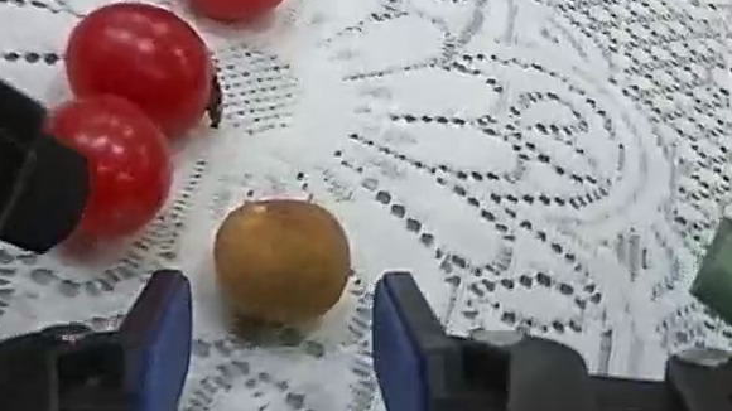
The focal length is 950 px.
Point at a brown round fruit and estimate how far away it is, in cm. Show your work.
Location: (282, 254)
Endpoints: (215, 263), (350, 263)
Apparent span = 350 - 215 = 135 px
Actual span ≈ 2.7 cm
Depth = focal length * actual span / apparent span = 950 * 2.7 / 135 = 19.0 cm
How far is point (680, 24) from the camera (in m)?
0.346
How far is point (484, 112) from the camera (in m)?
0.271
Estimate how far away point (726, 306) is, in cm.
12.8
